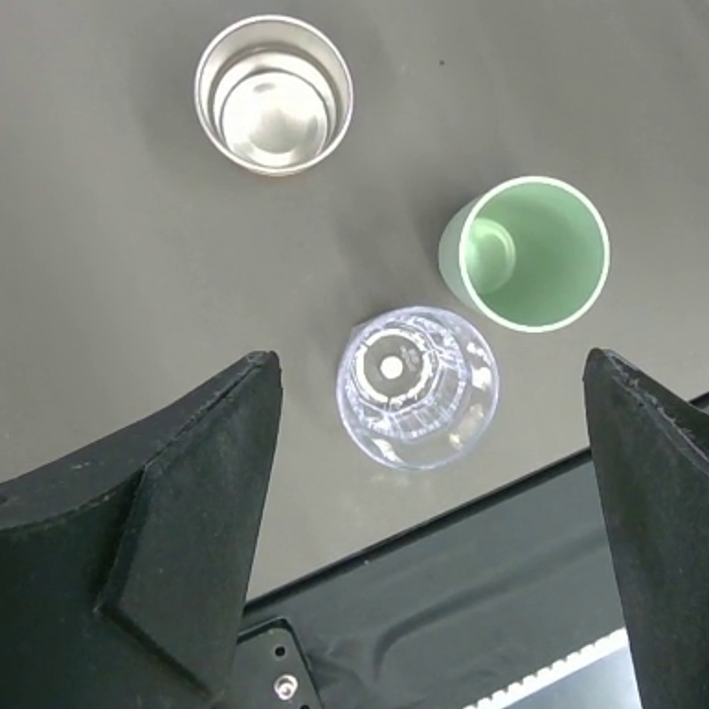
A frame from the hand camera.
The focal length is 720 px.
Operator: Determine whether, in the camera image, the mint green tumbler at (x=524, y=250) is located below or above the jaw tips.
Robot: The mint green tumbler at (x=524, y=250) appears above the jaw tips in the camera image.
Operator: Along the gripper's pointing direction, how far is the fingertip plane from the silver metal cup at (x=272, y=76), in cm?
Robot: Close to 27.3 centimeters.
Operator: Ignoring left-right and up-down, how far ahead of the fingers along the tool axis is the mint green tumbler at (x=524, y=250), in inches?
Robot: Something like 8.8 inches.
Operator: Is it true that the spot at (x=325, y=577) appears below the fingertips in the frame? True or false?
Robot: True.
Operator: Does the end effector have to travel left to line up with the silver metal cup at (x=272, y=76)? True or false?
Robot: true
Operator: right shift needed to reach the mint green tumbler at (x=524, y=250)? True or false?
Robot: true
